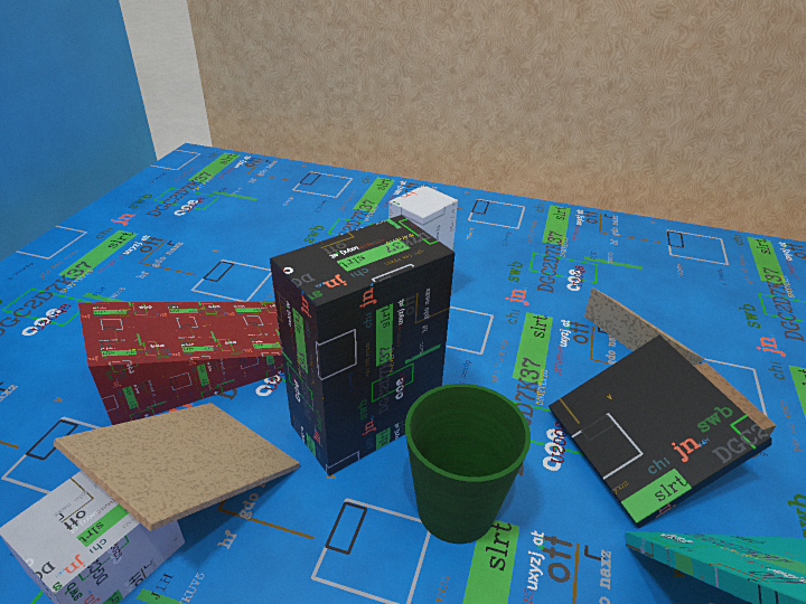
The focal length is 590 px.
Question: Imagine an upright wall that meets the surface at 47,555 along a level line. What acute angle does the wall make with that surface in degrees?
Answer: 90°

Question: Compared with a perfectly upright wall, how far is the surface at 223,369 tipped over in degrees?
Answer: 0°

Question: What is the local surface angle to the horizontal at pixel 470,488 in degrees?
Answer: 82°

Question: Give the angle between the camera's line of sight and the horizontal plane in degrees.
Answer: 37°

